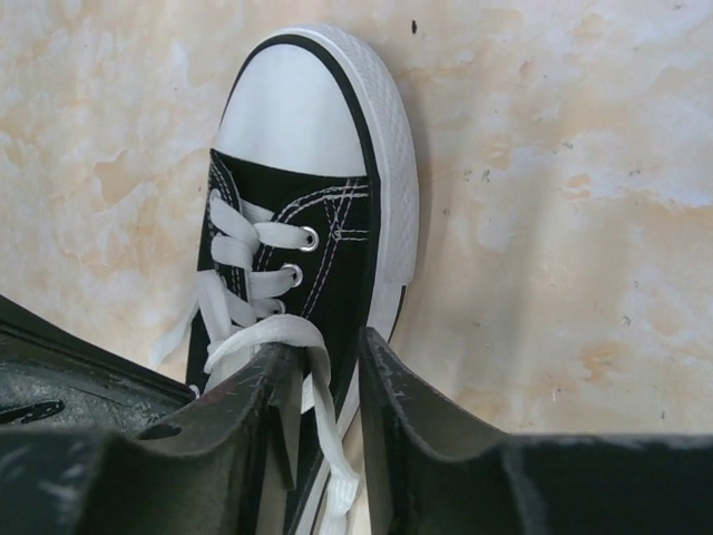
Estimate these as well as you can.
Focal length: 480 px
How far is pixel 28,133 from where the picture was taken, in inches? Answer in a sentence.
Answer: Pixel 28,133 appears at a camera distance of 12.5 inches.
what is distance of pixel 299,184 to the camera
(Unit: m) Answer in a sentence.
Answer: The z-distance from the camera to pixel 299,184 is 0.170 meters.
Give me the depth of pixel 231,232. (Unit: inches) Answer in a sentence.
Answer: The camera sees pixel 231,232 at a depth of 6.8 inches.
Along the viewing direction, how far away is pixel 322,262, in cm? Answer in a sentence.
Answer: Seen from the camera, pixel 322,262 lies at a depth of 17.5 centimeters.
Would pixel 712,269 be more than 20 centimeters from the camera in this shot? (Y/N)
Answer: N.
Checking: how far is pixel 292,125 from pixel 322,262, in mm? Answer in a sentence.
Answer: From pixel 292,125 to pixel 322,262 it is 50 millimeters.
